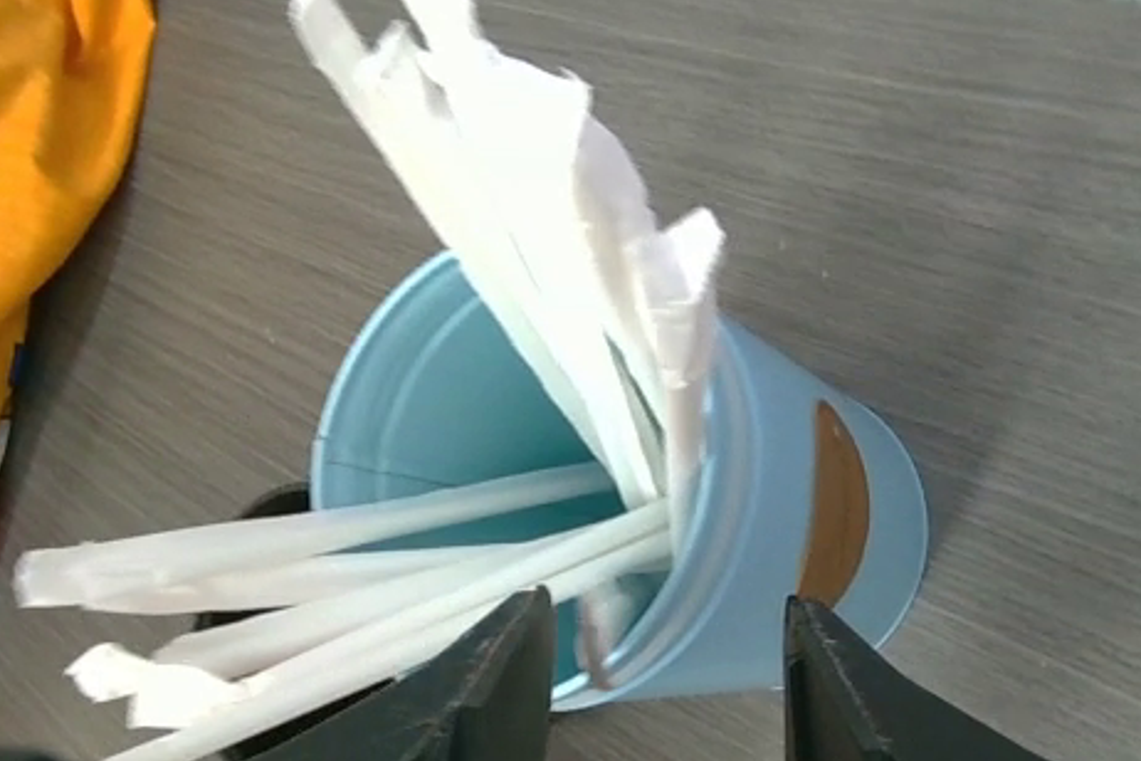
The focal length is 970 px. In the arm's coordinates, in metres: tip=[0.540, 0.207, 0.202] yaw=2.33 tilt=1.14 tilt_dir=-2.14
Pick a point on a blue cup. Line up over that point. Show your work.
Blue cup: at (811, 510)
Spot straight below the gripper: (936, 662)
Gap right in the picture ≈ -0.002 m
Gap up in the picture ≈ 0.030 m
Picture right, in the arm's axes = (cos(yaw), sin(yaw)) = (cos(2.33), sin(2.33)) = (-0.688, 0.725)
Picture up, in the arm's axes = (-sin(yaw), cos(yaw)) = (-0.725, -0.688)
Move = gap right · picture right + gap up · picture up = -0.002 · (-0.688, 0.725) + 0.030 · (-0.725, -0.688) = (-0.020, -0.022) m
Target = tip + move = (0.540, 0.207) + (-0.020, -0.022) = (0.520, 0.185) m
Distance to move = √((-0.020)² + (-0.022)²) = 0.030 m
Lined up before moving (within 0.02 m)? 0.030 ≥ 0.02, so no
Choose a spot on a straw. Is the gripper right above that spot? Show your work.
Straw: at (384, 651)
Spot straight below the gripper: (936, 662)
Gap right in the picture ≈ -0.076 m
Gap up in the picture ≈ -0.003 m
Picture right, in the arm's axes = (cos(yaw), sin(yaw)) = (cos(2.33), sin(2.33)) = (-0.688, 0.725)
Picture up, in the arm's axes = (-sin(yaw), cos(yaw)) = (-0.725, -0.688)
Move = gap right · picture right + gap up · picture up = -0.076 · (-0.688, 0.725) + (-0.003) · (-0.725, -0.688) = (0.054, -0.053) m
Target = tip + move = (0.540, 0.207) + (0.054, -0.053) = (0.594, 0.154) m
Distance to move = √(0.054² + (-0.053)²) = 0.076 m
Lined up (within 0.02 m)? 0.076 ≥ 0.02, so no
